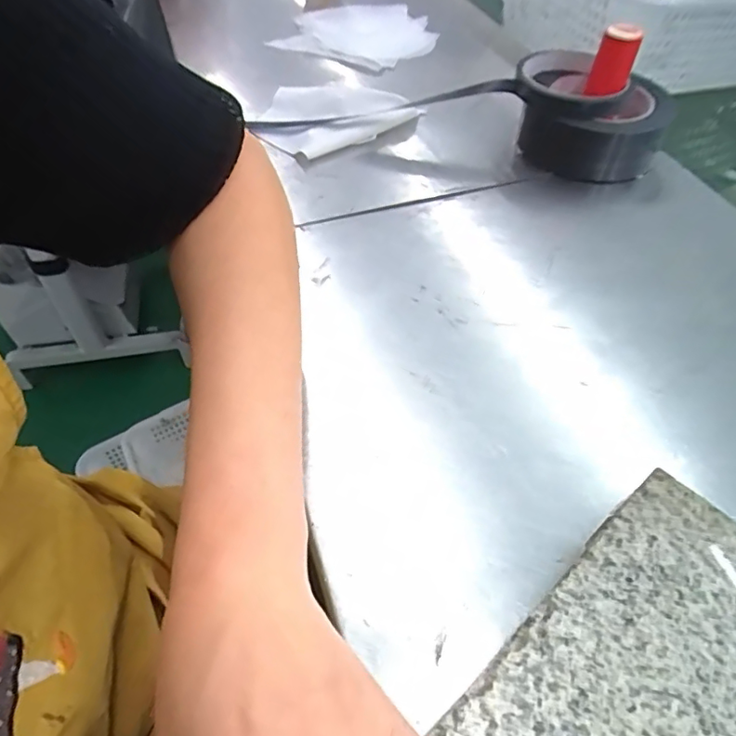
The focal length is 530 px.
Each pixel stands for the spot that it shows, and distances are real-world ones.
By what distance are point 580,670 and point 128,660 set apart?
0.228 meters

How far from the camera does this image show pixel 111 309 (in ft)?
3.860

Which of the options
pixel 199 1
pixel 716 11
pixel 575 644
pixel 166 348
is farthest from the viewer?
pixel 166 348

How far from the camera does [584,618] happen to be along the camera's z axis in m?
0.220

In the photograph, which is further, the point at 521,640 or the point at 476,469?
the point at 476,469

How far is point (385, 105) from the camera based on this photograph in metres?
0.492

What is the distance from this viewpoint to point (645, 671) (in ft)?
0.683

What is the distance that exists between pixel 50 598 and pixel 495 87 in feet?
1.594

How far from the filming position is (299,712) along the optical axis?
0.152m

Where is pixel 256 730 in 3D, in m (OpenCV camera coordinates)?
(-0.030, 0.099, 0.144)

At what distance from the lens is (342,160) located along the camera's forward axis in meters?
0.479

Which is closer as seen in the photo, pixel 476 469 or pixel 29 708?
pixel 29 708

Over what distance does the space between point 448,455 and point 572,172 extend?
1.047 ft

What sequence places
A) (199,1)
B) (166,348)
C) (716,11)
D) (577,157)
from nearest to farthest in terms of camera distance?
(577,157), (716,11), (199,1), (166,348)

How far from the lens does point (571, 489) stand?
555 mm

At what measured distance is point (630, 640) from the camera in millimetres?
215

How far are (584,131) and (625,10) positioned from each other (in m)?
0.188

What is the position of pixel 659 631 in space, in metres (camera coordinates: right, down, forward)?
(0.119, 0.108, 0.217)

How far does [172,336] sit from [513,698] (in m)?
1.170

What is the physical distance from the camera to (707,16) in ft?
1.721

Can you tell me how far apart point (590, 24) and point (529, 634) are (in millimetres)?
637

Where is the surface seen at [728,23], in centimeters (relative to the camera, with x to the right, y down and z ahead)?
(37.2, -35.6, 54.6)

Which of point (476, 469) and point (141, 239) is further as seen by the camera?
point (476, 469)
